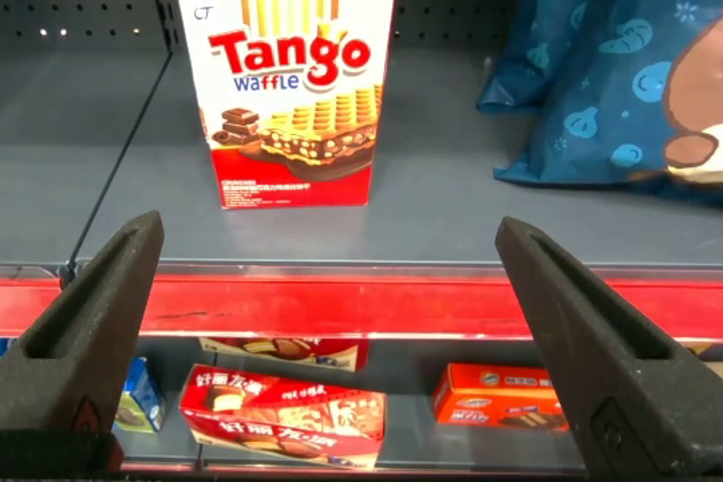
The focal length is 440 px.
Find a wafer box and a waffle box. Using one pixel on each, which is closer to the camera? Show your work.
Wafer box: at (486, 395), depth ≈ 51.0 cm
Waffle box: at (287, 54), depth ≈ 20.6 cm
Compare the depths: 20.6 < 51.0
Closer: waffle box
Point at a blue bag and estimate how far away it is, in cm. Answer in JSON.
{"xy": [546, 22], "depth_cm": 31.0}
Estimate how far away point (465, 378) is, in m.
0.52
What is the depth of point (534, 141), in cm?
28.0
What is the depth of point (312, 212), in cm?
27.7
